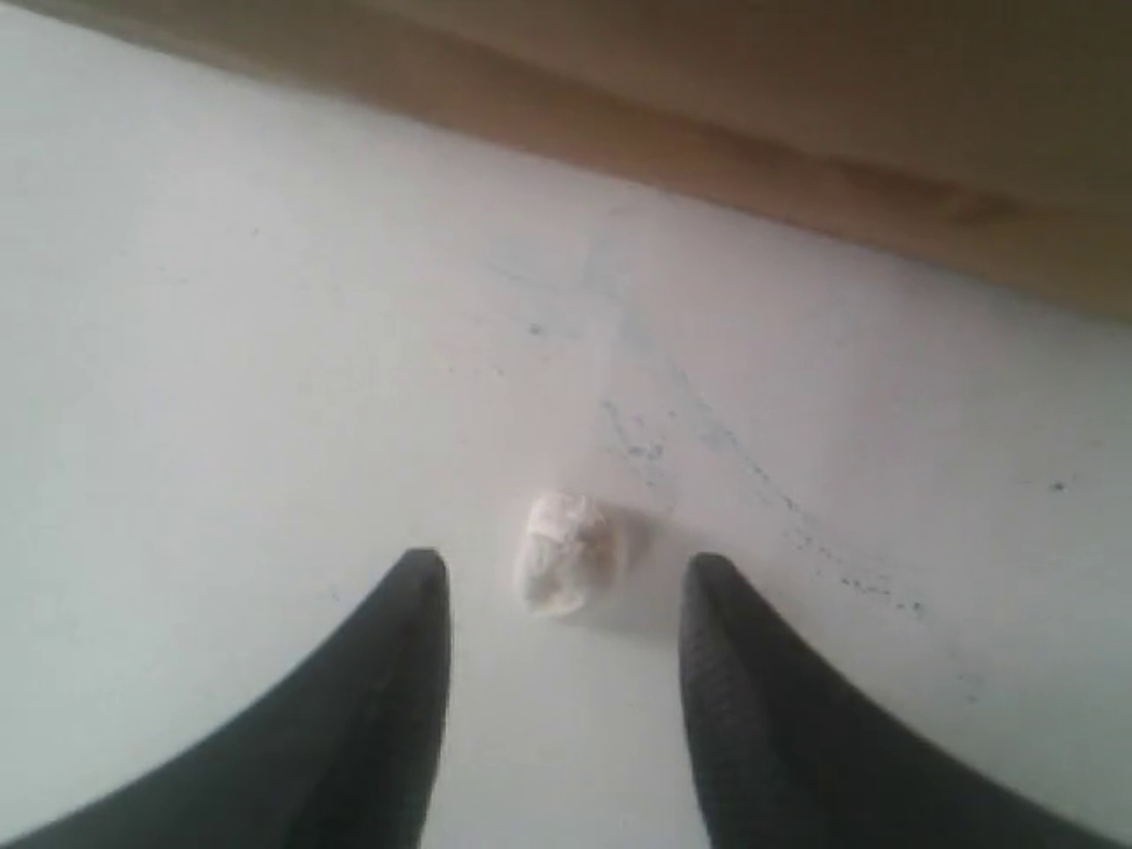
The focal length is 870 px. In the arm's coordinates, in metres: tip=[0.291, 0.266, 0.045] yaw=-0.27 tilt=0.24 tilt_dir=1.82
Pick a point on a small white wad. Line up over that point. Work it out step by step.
Small white wad: at (566, 550)
Where the gripper would land: (581, 541)
Error right in the image ≈ -0.003 m
Error up in the image ≈ -0.002 m
Image right, in the arm's axes = (cos(yaw), sin(yaw)) = (cos(-0.27), sin(-0.27)) = (0.964, -0.267)
Image up, in the arm's axes = (-sin(yaw), cos(yaw)) = (0.267, 0.964)
Move = error right × image right + error up × image up = -0.003 × (0.964, -0.267) + (-0.002) × (0.267, 0.964) = (-0.003, -0.001) m
Goal = tip + move = (0.291, 0.266) + (-0.003, -0.001) = (0.288, 0.265) m
Length of the move = √((-0.003)² + (-0.001)²) = 0.003 m
Already lined up (within 0.02 m)? 0.003 < 0.02, so yes
